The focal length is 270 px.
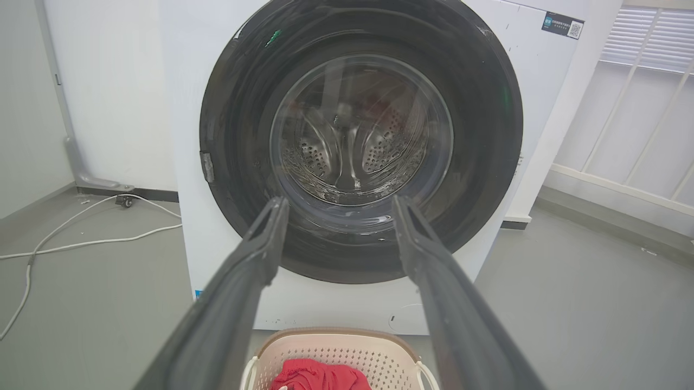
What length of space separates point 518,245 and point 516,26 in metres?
1.060

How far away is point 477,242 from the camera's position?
1.791 ft

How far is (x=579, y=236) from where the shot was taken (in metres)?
1.279

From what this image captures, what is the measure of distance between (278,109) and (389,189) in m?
0.256

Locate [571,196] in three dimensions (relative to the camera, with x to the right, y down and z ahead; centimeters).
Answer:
(139.2, 6.1, 160.0)

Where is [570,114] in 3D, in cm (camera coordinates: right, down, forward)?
(93.1, -30.0, 106.9)

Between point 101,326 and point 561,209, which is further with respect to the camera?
point 561,209

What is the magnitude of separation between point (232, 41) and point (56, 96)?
1.057 m

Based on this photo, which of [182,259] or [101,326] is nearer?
[101,326]

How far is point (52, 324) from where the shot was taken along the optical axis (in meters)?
0.591

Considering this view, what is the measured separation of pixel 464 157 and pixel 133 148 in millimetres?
1182

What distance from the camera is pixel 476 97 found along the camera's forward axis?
39.0 cm

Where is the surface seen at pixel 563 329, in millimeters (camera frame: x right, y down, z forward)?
(663, 435, 776)

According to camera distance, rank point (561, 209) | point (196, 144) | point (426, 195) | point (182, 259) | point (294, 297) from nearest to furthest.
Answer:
point (196, 144), point (426, 195), point (294, 297), point (182, 259), point (561, 209)

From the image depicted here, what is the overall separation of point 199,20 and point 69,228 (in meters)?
1.012

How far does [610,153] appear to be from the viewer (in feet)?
4.595

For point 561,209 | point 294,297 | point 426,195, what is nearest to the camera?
point 426,195

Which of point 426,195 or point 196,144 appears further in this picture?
point 426,195

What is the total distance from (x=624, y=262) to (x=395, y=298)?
1.250m

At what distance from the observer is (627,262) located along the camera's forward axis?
112.1 centimetres

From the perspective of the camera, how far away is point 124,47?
2.824 feet

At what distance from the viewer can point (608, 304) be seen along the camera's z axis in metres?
0.882

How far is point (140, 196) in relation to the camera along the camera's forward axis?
3.632 ft
